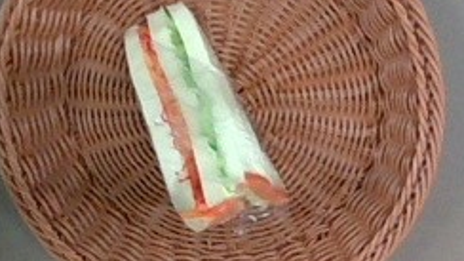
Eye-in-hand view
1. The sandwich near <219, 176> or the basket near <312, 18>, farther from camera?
basket
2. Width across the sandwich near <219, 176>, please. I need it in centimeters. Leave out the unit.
5.6
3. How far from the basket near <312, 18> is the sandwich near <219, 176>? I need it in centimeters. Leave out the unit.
14.0
